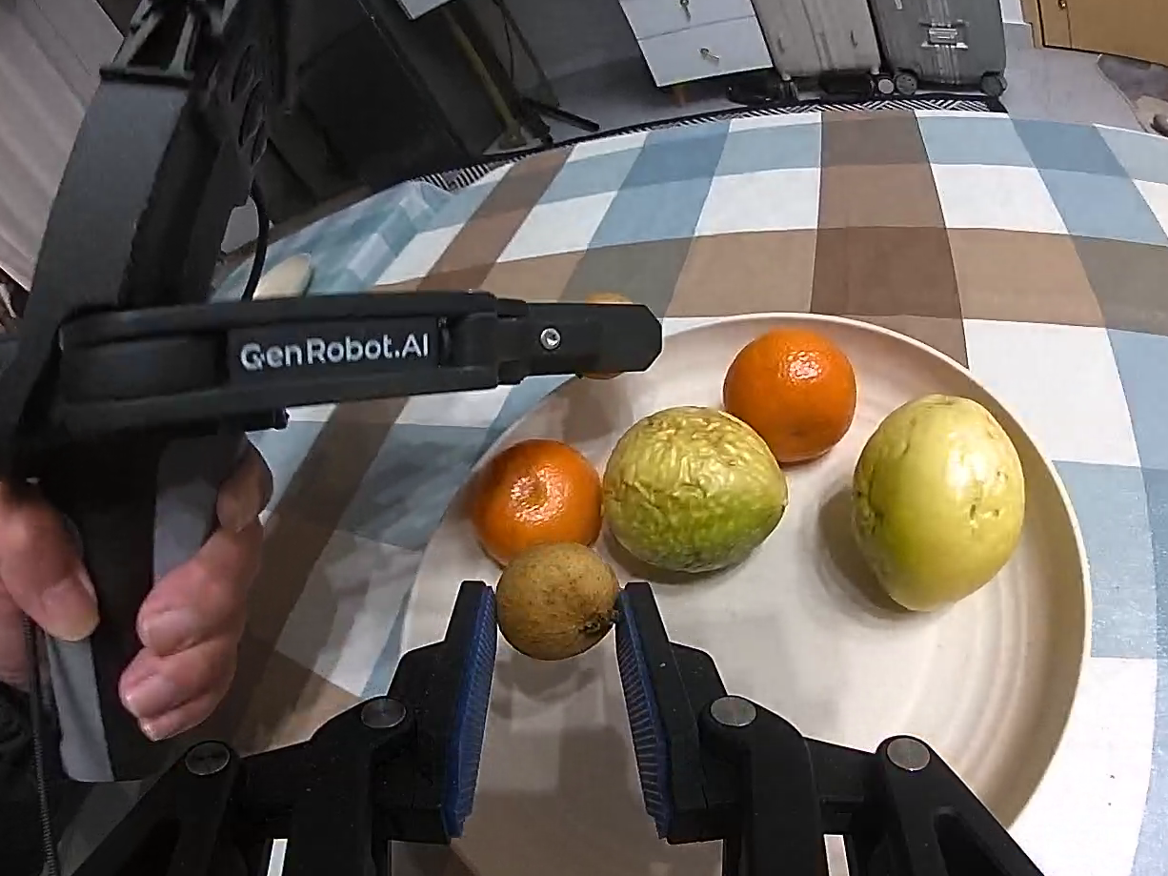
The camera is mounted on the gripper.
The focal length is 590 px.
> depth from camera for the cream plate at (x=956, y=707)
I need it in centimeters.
It's 11.3 centimeters away.
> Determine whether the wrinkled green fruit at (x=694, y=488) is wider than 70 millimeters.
no
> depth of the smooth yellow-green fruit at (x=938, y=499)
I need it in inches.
Maybe 4.2 inches.
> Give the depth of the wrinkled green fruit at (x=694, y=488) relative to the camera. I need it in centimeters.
Close to 14.1 centimeters.
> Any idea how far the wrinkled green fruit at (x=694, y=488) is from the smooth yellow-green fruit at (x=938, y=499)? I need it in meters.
They're about 0.060 meters apart.
